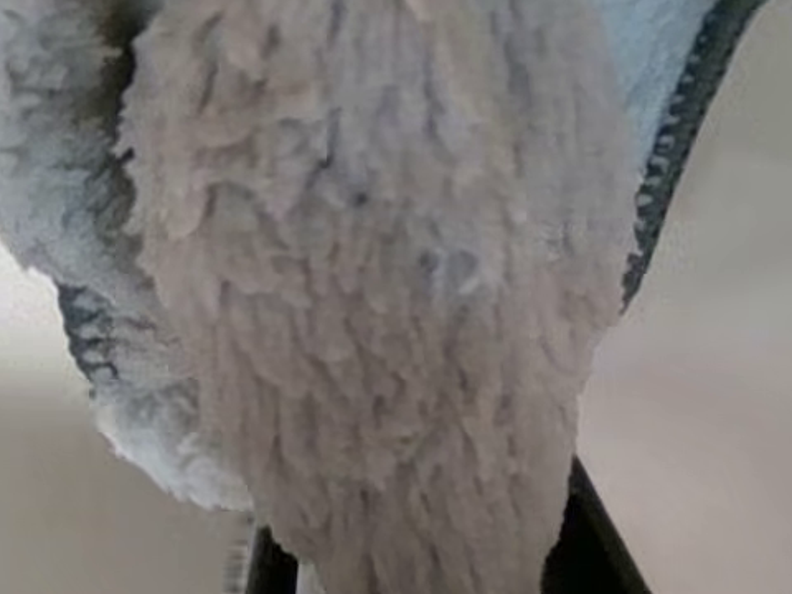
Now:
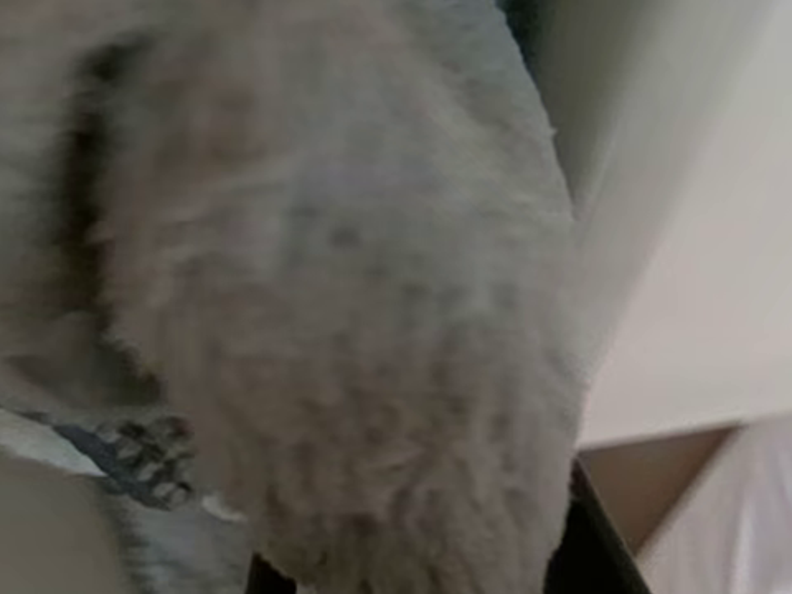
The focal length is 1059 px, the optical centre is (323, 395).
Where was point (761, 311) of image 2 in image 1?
out of view
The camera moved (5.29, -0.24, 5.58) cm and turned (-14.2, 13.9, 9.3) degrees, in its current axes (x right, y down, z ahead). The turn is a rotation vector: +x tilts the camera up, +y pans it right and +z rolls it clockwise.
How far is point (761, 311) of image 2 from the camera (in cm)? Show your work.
In image 1: out of view, so can't triangulate
Depth by eye ≈ 22.5 cm
